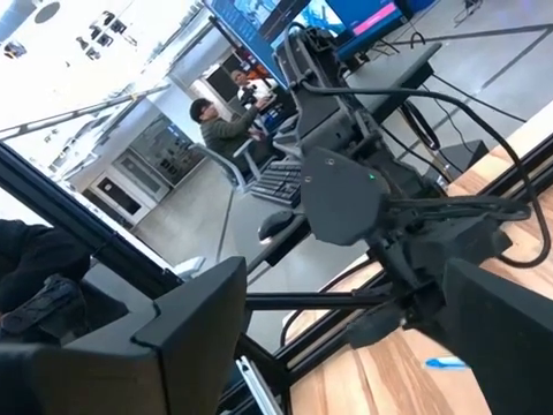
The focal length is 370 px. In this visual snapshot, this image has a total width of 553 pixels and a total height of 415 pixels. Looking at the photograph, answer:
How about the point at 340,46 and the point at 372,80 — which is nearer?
the point at 340,46

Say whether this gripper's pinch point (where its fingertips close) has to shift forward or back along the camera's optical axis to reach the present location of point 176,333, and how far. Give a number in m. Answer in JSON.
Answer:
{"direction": "back", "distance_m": 0.042}

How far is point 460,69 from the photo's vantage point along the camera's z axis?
3193 mm

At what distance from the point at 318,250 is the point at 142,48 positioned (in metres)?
3.13

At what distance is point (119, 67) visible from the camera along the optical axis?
4.17 metres

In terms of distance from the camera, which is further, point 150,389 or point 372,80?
point 372,80

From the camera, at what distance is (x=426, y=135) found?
4.618 feet

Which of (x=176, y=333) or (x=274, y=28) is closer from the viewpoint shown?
(x=176, y=333)

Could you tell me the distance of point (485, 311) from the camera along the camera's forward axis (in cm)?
8.0

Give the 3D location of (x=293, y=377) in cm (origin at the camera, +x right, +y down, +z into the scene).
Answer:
(3.0, 29.2, 63.9)

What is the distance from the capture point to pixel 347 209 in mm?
272

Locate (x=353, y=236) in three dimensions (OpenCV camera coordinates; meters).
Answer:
(0.057, 0.021, 0.270)

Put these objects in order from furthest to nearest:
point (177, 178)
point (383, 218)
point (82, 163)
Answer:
point (177, 178)
point (82, 163)
point (383, 218)

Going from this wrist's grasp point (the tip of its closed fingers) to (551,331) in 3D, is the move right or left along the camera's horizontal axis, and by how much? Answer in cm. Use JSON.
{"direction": "right", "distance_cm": 2.7}

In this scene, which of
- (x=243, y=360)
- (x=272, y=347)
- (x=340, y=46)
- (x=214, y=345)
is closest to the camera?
(x=214, y=345)

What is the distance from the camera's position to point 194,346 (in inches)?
2.85

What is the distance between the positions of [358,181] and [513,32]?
361.0 centimetres

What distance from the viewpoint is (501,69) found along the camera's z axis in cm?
265.2

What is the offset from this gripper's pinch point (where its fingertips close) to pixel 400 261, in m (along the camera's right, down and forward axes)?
(0.088, 0.028, 0.210)

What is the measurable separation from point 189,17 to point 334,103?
439.4cm

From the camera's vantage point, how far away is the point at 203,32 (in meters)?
4.32

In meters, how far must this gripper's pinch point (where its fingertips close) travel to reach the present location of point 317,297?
0.49

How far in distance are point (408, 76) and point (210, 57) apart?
154.20 inches

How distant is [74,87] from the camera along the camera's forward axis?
159.77 inches

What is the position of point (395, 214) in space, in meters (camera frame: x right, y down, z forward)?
(0.098, 0.006, 0.299)

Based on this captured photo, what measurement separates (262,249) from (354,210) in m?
0.72

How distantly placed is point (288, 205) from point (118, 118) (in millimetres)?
3968
